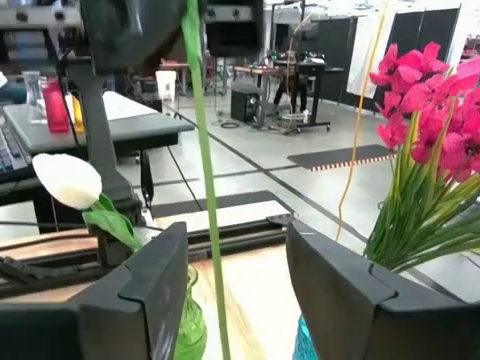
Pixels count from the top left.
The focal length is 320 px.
Prompt: In gripper-forward terms, how far away is the green vase near (193, 330) from the tips?
a. 0.191 meters b. 0.046 meters c. 0.093 meters
Response: a

Prompt: Give the horizontal offset in the image from the fingertips to the green vase near (193, 330).
a. 0.028 meters to the right b. 0.028 meters to the left
Response: b

Prompt: In the hand cam, gripper up or down to aim squarely at the green vase near (193, 330)?
a. up b. down
Response: b

